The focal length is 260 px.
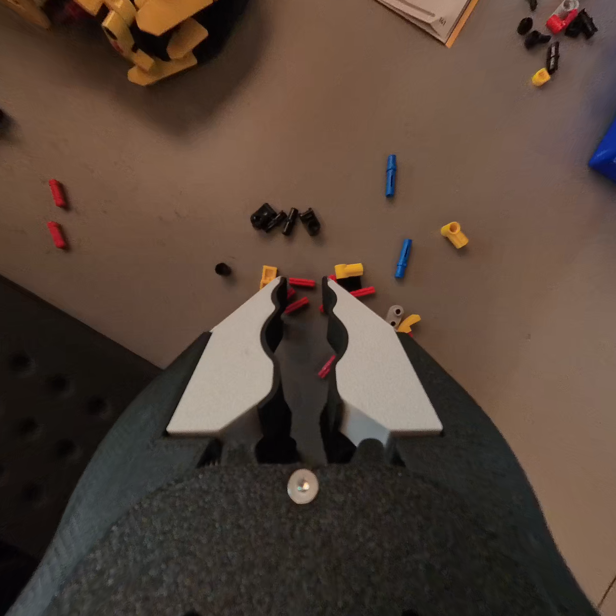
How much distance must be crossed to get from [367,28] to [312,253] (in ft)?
0.464

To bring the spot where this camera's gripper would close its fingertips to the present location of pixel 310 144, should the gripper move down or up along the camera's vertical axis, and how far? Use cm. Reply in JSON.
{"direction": "up", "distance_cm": 8.4}

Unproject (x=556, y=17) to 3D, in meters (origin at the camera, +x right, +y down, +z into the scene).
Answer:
(0.151, -0.176, 0.157)

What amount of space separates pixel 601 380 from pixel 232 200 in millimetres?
259

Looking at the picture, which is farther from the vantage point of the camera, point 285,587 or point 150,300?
point 150,300

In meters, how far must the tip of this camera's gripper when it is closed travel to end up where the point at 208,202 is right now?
0.076

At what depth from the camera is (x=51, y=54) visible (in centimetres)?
14.9

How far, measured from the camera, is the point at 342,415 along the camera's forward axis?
71 mm

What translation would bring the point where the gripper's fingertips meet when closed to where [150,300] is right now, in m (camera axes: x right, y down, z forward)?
(-0.093, 0.010, 0.001)

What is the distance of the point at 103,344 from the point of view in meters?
0.145

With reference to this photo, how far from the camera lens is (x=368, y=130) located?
159 mm

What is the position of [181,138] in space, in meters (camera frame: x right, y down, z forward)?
(-0.075, -0.101, 0.154)

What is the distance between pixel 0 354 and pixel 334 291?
17.0 centimetres

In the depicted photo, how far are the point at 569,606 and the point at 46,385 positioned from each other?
0.641ft

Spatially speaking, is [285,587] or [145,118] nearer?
[285,587]

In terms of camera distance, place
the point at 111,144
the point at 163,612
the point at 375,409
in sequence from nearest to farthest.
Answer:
the point at 163,612
the point at 375,409
the point at 111,144

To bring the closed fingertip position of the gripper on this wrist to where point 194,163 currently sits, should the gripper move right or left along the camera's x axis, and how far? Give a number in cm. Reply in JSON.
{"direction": "left", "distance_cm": 6.7}

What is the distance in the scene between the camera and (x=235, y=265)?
0.156 metres

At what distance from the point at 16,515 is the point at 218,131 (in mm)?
224

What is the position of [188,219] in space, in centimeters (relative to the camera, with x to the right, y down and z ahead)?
(-7.1, -5.3, 15.4)

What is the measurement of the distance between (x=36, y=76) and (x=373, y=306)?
23.8 cm

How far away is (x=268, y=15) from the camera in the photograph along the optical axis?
0.155 meters

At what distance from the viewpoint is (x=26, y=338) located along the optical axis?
0.436 feet

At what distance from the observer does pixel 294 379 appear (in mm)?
157

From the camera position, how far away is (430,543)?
0.139 feet

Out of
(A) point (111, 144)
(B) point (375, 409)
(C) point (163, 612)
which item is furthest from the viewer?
(A) point (111, 144)
